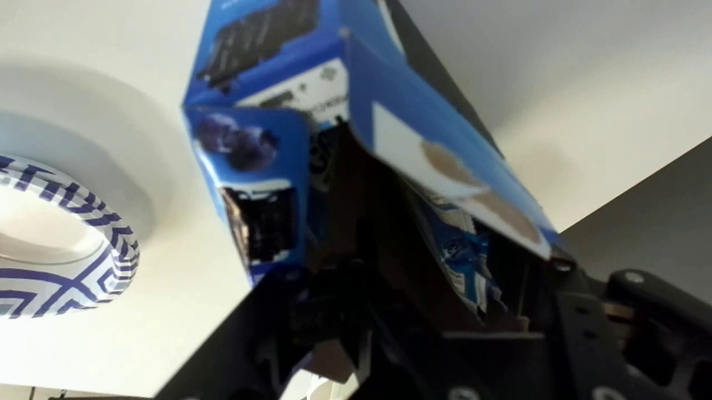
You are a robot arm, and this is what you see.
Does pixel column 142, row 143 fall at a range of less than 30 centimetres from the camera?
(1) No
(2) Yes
(2) Yes
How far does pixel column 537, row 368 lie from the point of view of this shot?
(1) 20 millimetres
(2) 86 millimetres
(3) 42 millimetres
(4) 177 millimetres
(2) 86 millimetres
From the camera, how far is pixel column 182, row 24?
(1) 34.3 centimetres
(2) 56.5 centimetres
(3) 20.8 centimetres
(3) 20.8 centimetres
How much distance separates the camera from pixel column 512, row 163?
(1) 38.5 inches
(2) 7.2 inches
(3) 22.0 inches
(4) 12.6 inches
(4) 12.6 inches
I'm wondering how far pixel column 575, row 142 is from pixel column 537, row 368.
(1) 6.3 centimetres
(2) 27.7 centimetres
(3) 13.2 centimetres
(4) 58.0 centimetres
(2) 27.7 centimetres
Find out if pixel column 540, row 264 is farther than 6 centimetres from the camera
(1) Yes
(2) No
(1) Yes
